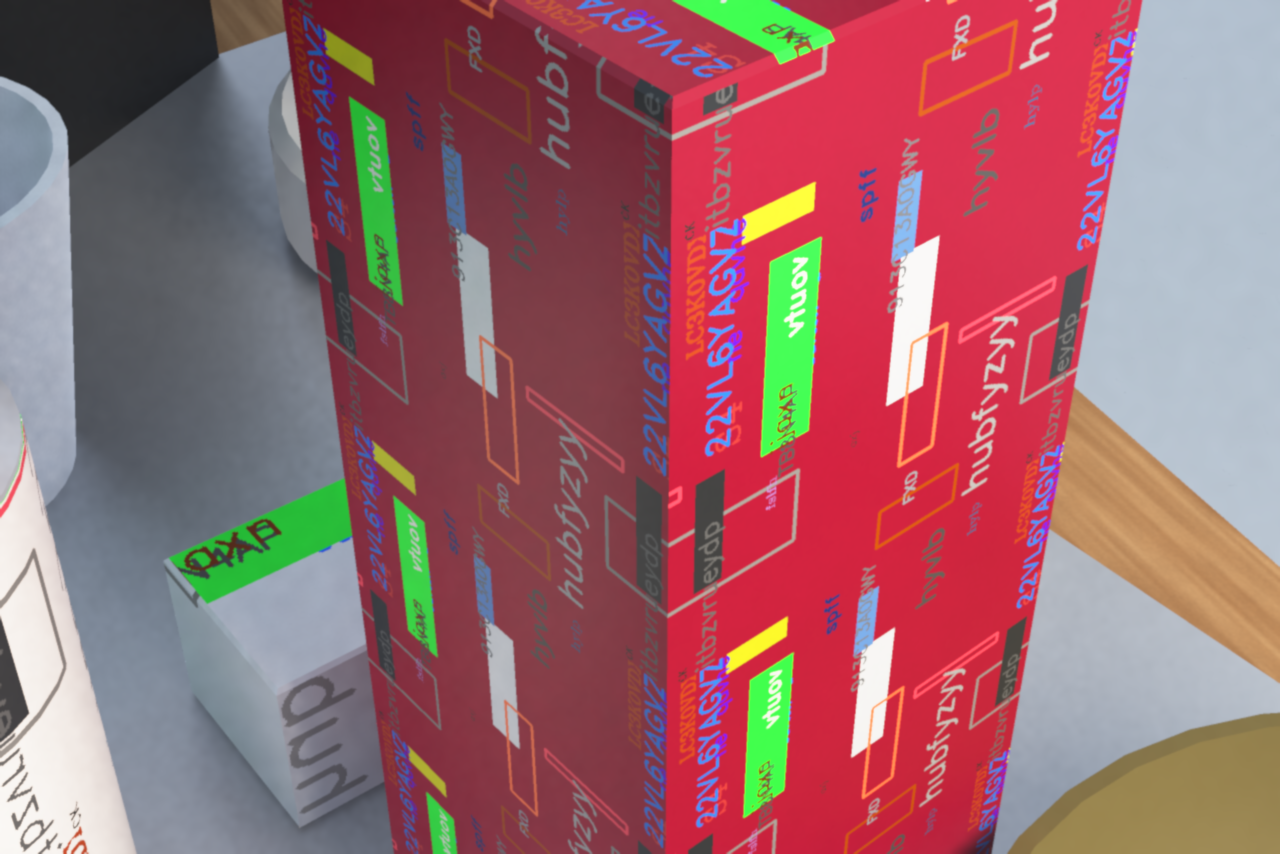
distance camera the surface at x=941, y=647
Somewhere near 10.3 in.
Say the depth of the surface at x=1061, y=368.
It's 9.7 in away.
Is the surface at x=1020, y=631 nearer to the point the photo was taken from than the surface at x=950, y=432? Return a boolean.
False
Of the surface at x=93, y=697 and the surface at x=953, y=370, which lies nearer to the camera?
It's the surface at x=953, y=370.
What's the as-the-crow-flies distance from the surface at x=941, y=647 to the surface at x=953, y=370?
2.0 in
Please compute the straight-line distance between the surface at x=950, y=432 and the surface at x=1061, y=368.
Roughly 0.8 in.
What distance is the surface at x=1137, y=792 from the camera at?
Approximately 12.2 in.
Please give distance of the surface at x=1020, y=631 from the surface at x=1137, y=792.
Around 2.1 in.
